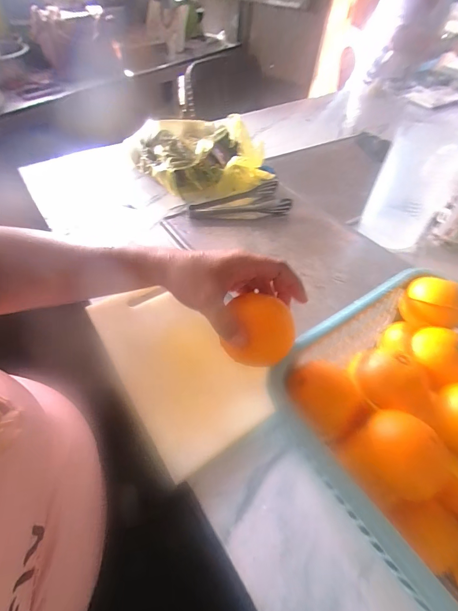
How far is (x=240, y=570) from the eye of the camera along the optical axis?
1.073 ft

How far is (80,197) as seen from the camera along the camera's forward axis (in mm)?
810

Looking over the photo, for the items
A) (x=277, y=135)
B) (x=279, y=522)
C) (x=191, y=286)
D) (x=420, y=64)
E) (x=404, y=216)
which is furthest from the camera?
(x=420, y=64)

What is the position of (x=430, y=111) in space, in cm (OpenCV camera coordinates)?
(79.2, -76.6, 122.7)

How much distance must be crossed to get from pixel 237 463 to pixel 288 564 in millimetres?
105

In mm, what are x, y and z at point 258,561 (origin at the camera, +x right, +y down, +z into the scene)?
(30, 261, 332)

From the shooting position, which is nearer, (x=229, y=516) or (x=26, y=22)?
(x=229, y=516)

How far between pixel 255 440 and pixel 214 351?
0.423ft

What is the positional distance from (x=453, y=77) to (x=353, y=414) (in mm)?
1816

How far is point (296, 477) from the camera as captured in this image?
1.219 feet

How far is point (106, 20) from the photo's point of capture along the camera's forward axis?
1406 millimetres

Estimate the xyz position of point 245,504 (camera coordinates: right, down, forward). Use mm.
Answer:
(17, 221, 358)

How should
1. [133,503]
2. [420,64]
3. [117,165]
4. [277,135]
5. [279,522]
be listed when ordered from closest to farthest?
1. [279,522]
2. [133,503]
3. [117,165]
4. [277,135]
5. [420,64]

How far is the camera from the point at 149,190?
2.468 ft

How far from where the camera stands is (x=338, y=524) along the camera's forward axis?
13.86 inches

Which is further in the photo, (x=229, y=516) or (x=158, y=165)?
(x=158, y=165)

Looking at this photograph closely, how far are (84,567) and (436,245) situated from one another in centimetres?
78.5

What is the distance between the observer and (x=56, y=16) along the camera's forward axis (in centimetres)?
120.6

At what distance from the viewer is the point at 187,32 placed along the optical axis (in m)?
1.842

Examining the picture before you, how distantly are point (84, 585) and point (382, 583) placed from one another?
28.9cm

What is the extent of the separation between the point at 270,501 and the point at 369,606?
119mm

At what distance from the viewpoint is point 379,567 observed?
1.091ft

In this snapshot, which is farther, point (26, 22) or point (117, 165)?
point (26, 22)
